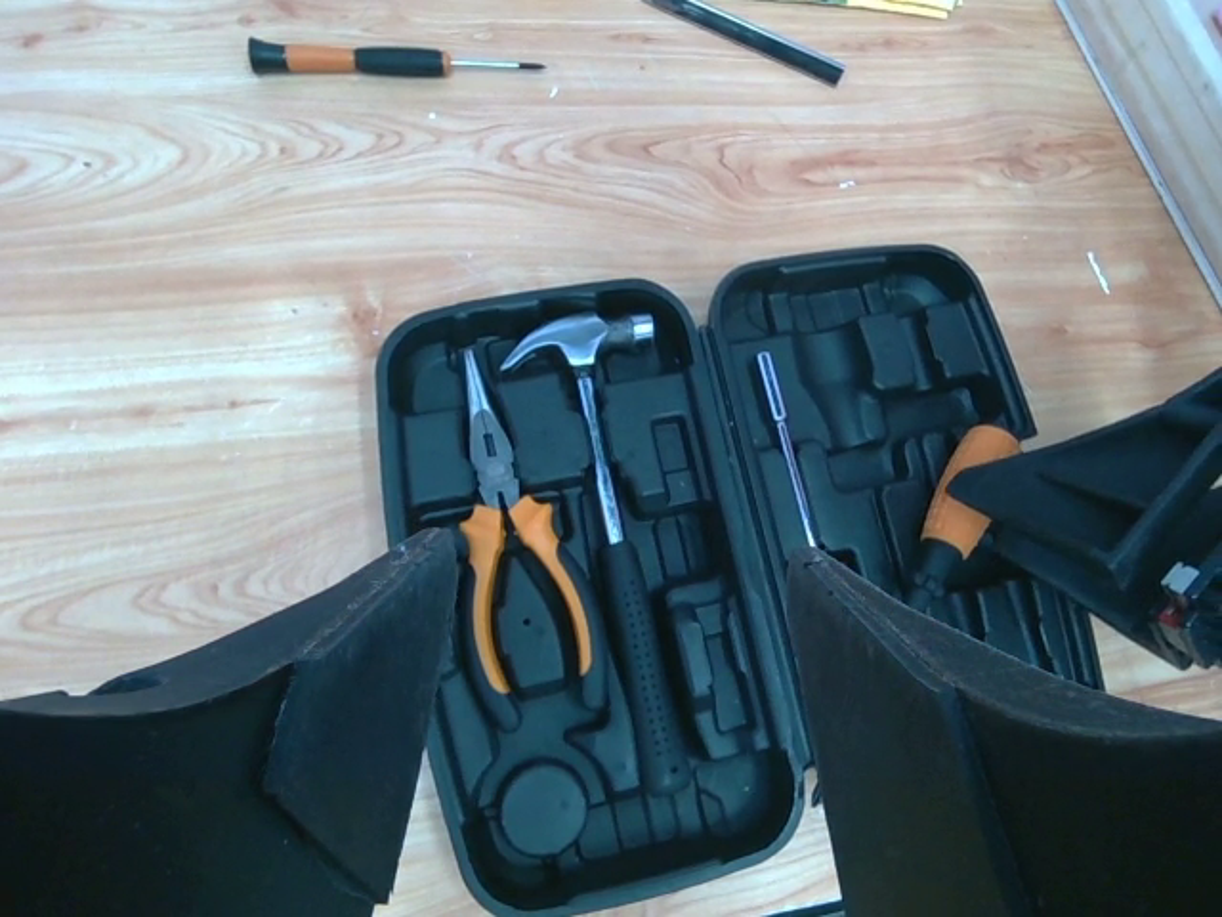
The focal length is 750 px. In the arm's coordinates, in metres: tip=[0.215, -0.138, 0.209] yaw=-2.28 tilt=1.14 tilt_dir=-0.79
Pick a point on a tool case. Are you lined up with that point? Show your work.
Tool case: pixel (884, 342)
Where the gripper would land, going straight down: (555, 611)
Offset right in the picture: about 0.154 m
Offset up in the picture: about 0.134 m
Picture right, in the arm's axes = (cos(yaw), sin(yaw)) = (cos(-2.28), sin(-2.28)) = (-0.651, -0.759)
Picture up, in the arm's axes = (-sin(yaw), cos(yaw)) = (0.759, -0.651)
Move = offset right * picture right + offset up * picture up = 0.154 * (-0.651, -0.759) + 0.134 * (0.759, -0.651) = (0.001, -0.204) m
Goal = tip + move = (0.215, -0.138) + (0.001, -0.204) = (0.216, -0.342) m
Distance to move = sqrt(0.001^2 + (-0.204)^2) = 0.204 m
Lined up (within 0.02 m)? 0.204 >= 0.02, so no
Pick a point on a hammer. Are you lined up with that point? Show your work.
Hammer: pixel (583, 335)
Where the gripper would land, going straight down: (555, 611)
Offset right in the picture: about 0.007 m
Offset up in the picture: about 0.124 m
Picture right, in the arm's axes = (cos(yaw), sin(yaw)) = (cos(-2.28), sin(-2.28)) = (-0.651, -0.759)
Picture up, in the arm's axes = (-sin(yaw), cos(yaw)) = (0.759, -0.651)
Move = offset right * picture right + offset up * picture up = 0.007 * (-0.651, -0.759) + 0.124 * (0.759, -0.651) = (0.090, -0.086) m
Goal = tip + move = (0.215, -0.138) + (0.090, -0.086) = (0.305, -0.224) m
Distance to move = sqrt(0.090^2 + (-0.086)^2) = 0.124 m
Lined up (within 0.02 m)? 0.124 >= 0.02, so no
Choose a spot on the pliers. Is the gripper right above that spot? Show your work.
Pliers: pixel (489, 447)
Where the gripper would land, going straight down: (555, 611)
Offset right in the picture: about -0.032 m
Offset up in the picture: about 0.069 m
Picture right, in the arm's axes = (cos(yaw), sin(yaw)) = (cos(-2.28), sin(-2.28)) = (-0.651, -0.759)
Picture up, in the arm's axes = (-sin(yaw), cos(yaw)) = (0.759, -0.651)
Move = offset right * picture right + offset up * picture up = -0.032 * (-0.651, -0.759) + 0.069 * (0.759, -0.651) = (0.073, -0.021) m
Goal = tip + move = (0.215, -0.138) + (0.073, -0.021) = (0.288, -0.159) m
Distance to move = sqrt(0.073^2 + (-0.021)^2) = 0.076 m
Lined up (within 0.02 m)? 0.076 >= 0.02, so no
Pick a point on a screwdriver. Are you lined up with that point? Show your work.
Screwdriver: pixel (270, 58)
Where the gripper would land, going straight down: (555, 611)
Offset right in the picture: about -0.149 m
Offset up in the picture: about 0.257 m
Picture right, in the arm's axes = (cos(yaw), sin(yaw)) = (cos(-2.28), sin(-2.28)) = (-0.651, -0.759)
Picture up, in the arm's axes = (-sin(yaw), cos(yaw)) = (0.759, -0.651)
Move = offset right * picture right + offset up * picture up = -0.149 * (-0.651, -0.759) + 0.257 * (0.759, -0.651) = (0.292, -0.054) m
Goal = tip + move = (0.215, -0.138) + (0.292, -0.054) = (0.507, -0.192) m
Distance to move = sqrt(0.292^2 + (-0.054)^2) = 0.297 m
Lined up (within 0.02 m)? 0.297 >= 0.02, so no
